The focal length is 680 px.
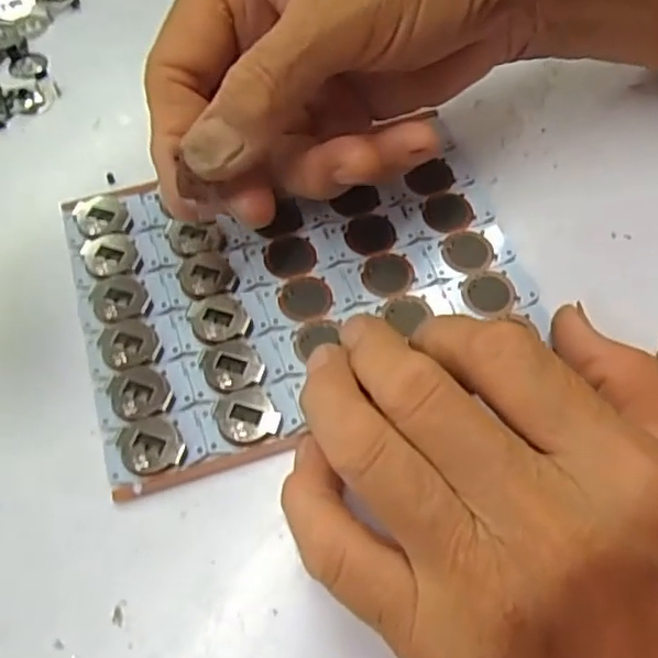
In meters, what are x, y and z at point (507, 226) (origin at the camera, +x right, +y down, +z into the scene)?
(0.065, -0.037, 0.248)

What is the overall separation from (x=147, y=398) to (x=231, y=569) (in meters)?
0.058

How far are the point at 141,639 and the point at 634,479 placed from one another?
0.440 feet

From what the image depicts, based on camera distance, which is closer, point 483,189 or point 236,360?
point 236,360

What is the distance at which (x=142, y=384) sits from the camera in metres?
0.215

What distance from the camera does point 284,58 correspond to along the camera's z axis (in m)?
0.187

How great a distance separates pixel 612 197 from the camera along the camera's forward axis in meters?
0.256

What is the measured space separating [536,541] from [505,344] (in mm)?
49

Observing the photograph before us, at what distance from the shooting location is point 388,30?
0.189 meters

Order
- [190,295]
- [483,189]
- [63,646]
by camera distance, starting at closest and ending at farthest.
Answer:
[63,646] < [190,295] < [483,189]

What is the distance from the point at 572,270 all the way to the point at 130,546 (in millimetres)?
170

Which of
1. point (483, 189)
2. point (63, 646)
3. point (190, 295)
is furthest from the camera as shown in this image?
point (483, 189)

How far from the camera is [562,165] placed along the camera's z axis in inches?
10.40

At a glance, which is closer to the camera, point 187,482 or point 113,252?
point 187,482

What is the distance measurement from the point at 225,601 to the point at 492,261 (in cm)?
14.2

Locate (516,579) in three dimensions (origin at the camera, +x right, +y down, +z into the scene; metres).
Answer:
(0.041, 0.055, 0.150)

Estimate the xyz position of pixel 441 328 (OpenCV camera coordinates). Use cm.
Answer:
(3.2, 0.0, 19.5)

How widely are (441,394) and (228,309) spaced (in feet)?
0.287

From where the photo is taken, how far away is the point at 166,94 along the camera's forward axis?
8.31 inches

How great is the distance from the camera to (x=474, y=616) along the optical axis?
15.2 centimetres

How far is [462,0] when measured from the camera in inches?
7.68

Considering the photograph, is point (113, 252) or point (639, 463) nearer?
point (639, 463)

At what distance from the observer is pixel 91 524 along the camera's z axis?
0.658 ft
